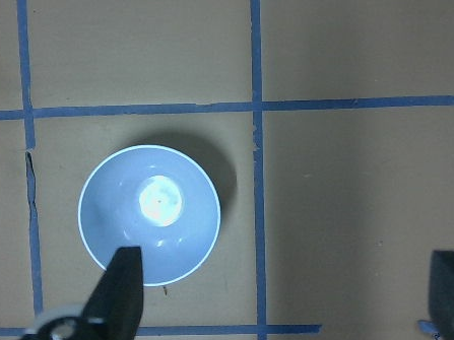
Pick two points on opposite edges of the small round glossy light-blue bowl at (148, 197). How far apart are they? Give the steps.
Physical size ≈ 13.7 cm
Edges: (83, 187), (215, 239)
Size in pixels = √((215 − 83)² + (239 − 187)²) = 142 px
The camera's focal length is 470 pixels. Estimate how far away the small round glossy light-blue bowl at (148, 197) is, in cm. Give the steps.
Depth = focal length × physical size ÷ size in pixels = 470 × 13.7 ÷ 142 = 45.3 cm
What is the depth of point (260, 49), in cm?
48.4
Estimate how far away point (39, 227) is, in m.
0.507
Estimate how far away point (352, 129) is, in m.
0.487
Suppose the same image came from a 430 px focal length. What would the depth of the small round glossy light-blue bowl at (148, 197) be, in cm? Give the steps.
Depth = focal length × physical size ÷ size in pixels = 430 × 13.7 ÷ 142 = 41.5 cm
